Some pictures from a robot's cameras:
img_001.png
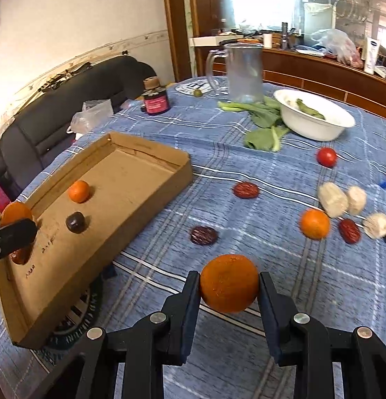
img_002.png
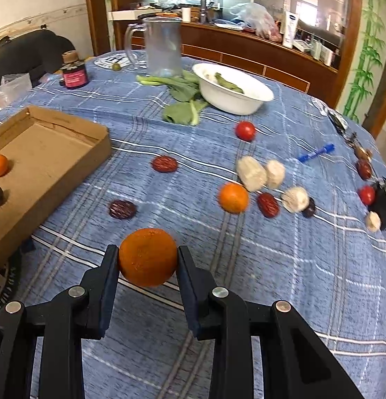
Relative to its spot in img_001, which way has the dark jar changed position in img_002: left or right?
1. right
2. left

2. left

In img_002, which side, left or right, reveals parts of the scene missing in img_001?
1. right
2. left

1. right

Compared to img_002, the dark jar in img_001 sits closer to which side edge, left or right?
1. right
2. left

1. right

